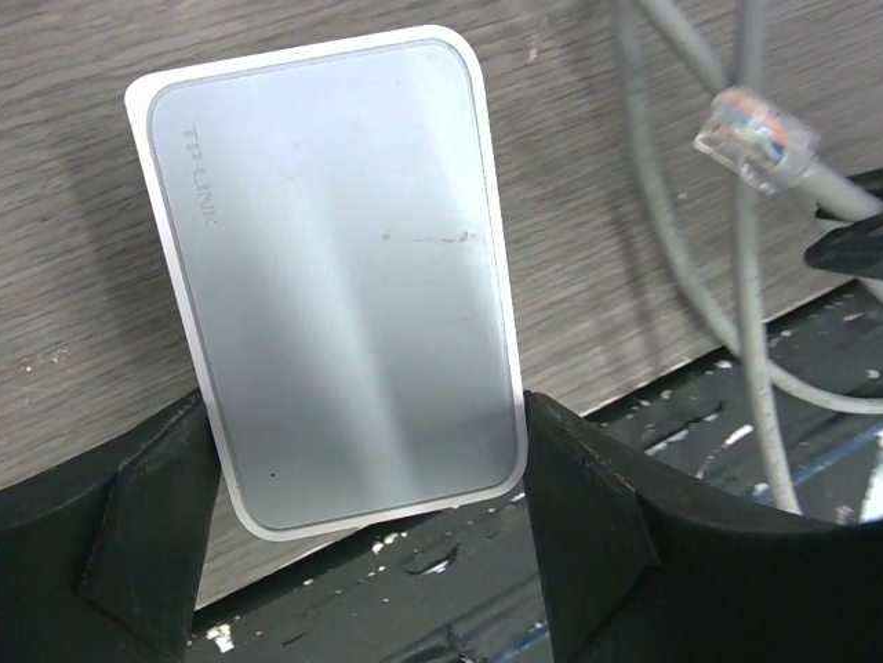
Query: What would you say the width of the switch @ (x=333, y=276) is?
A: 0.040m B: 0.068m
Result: B
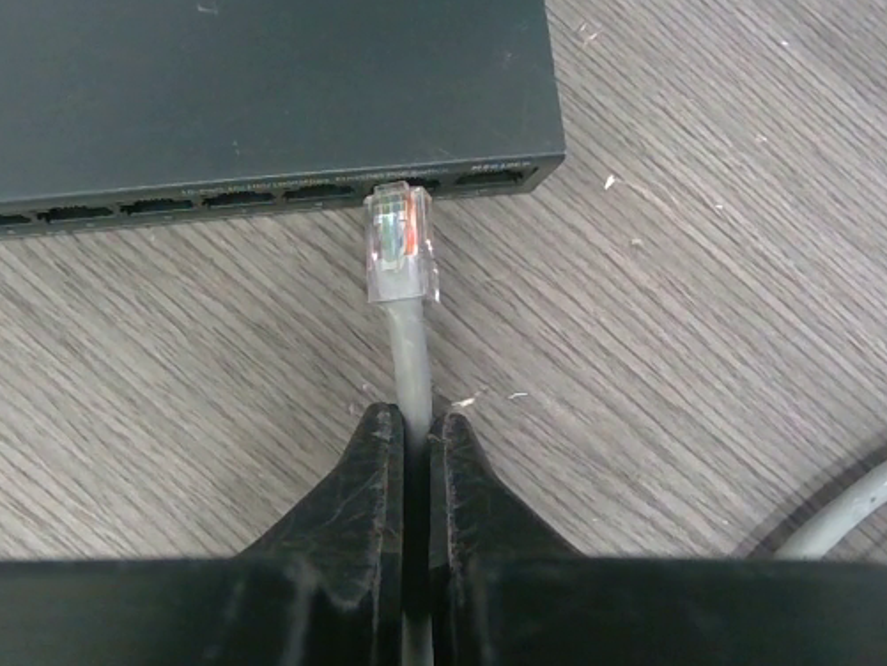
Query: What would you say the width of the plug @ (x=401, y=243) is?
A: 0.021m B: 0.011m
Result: B
